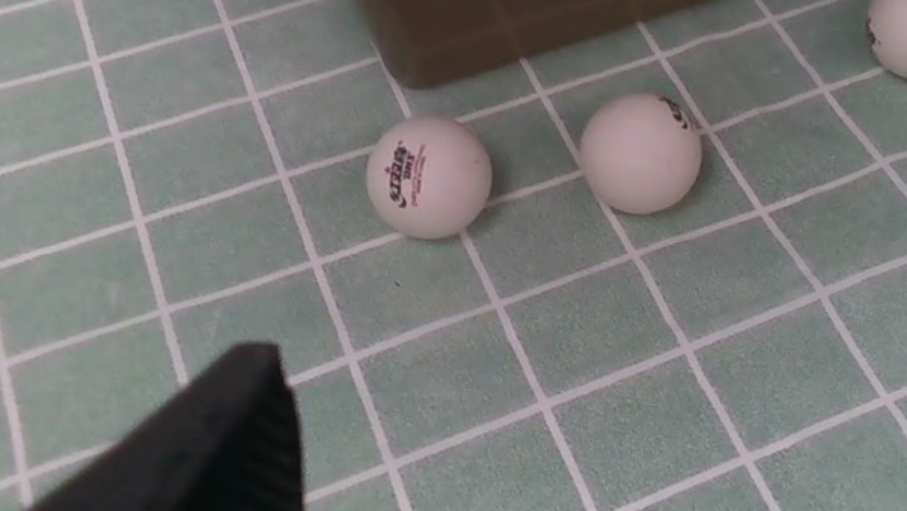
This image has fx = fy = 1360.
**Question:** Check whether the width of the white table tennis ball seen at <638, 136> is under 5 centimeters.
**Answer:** yes

